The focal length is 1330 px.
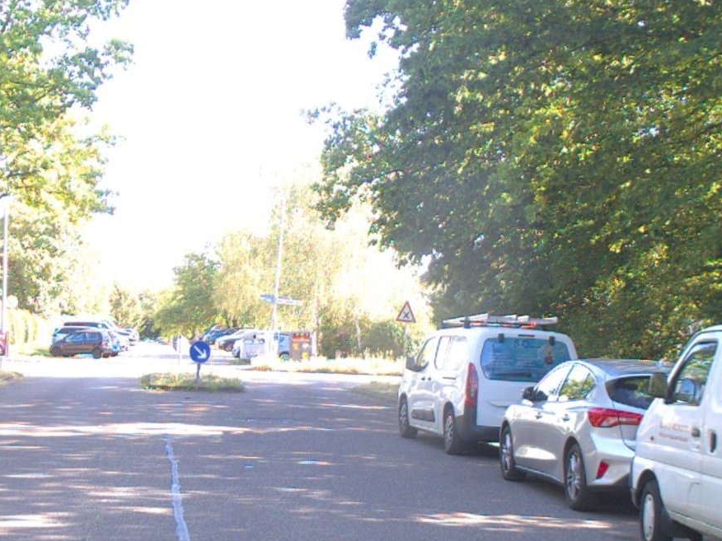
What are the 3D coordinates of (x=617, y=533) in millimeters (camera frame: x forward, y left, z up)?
(11616, -2206, -2165)

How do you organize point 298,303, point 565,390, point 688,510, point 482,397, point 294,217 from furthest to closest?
1. point 294,217
2. point 298,303
3. point 482,397
4. point 565,390
5. point 688,510

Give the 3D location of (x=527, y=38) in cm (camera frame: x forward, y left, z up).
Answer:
(1626, -197, 264)

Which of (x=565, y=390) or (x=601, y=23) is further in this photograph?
(x=601, y=23)

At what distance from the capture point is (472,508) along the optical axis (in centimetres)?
1262

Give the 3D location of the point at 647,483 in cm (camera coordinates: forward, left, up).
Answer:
(1092, -231, -165)

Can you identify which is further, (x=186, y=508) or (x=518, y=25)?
(x=518, y=25)

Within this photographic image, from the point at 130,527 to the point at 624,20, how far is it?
9979 millimetres

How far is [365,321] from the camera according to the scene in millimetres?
70606

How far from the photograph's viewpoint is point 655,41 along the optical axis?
16.7 m

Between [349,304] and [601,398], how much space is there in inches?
2194

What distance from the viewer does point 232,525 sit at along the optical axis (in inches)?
425

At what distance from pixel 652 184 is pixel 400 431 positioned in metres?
6.14

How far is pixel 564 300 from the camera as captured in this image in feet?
82.0

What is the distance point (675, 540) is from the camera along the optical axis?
33.8ft

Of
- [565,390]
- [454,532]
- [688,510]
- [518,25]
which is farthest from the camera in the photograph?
[518,25]

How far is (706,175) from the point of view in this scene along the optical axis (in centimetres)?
1594

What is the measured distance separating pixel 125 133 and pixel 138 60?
11.3 meters

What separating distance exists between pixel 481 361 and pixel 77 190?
78.4ft

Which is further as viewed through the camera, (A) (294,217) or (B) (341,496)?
(A) (294,217)

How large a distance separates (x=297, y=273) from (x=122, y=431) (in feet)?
176

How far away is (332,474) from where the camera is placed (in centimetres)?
1510

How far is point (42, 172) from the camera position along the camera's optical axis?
130 ft
